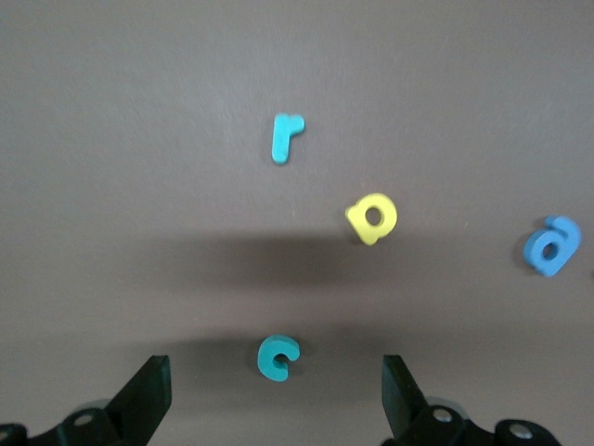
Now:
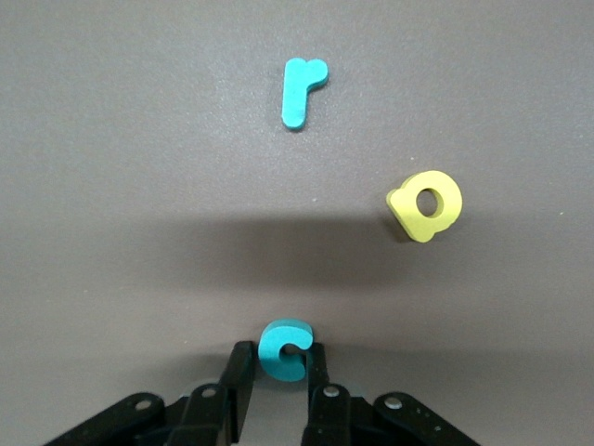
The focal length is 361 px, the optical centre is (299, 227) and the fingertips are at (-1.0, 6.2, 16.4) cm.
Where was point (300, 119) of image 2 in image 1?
[284, 156]
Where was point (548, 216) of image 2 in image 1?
[457, 226]
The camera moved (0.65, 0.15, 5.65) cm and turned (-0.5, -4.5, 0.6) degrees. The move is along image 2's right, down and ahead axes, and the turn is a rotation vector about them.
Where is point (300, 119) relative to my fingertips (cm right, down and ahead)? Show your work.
Same point in image 1: (284, 156)
Lens distortion: small
With the camera's turn undone = (284, 156) rotated by (0.5, 4.5, -0.6) degrees = (312, 153)
Shift in y = 153 − 119 = 34 px
Pixels from centre = 153 − 227 = -74 px
Depth = (focal length × move down − pixels from centre × move ahead) / shift = (361 × 0.15 − (-74) × 5.65) / 34 = (54.15 − (-418.1)) / 34 = 472.25 / 34 = 13.9 cm
Right of the camera = (x − centre x) × depth / focal length = (300 − 299) × 13.9 / 361 = 0.0 cm
Down from the camera = (y − centre y) × depth / focal length = (119 − 227) × 13.9 / 361 = -4.2 cm
Offset = (right, down, depth) − fingertips = (0.0, -4.2, 13.9) − (-1.0, 6.2, 16.4) = (1.0, -10.4, -2.5) cm
Between the fingers? no
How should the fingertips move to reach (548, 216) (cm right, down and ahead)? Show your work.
Same point in image 1: (457, 226)
Lens distortion: small
With the camera's turn undone = (457, 226) rotated by (0.5, 4.5, -0.6) degrees = (492, 221)
Shift in x = 492 − 548 = -56 px
Pixels from centre = 492 − 299 = 193 px
Depth = (focal length × move right − pixels from centre × move ahead) / shift = (361 × 0.65 − 193 × 5.65) / (-56) = (234.65 − 1090.45) / (-56) = -855.8 / (-56) = 15.3 cm
Right of the camera ≈ 10.7 cm
Down from the camera ≈ -0.5 cm
Offset = (right, down, depth) − fingertips = (10.7, -0.5, 15.3) − (-1.0, 6.2, 16.4) = (11.7, -6.7, -1.1) cm
Between the fingers? no
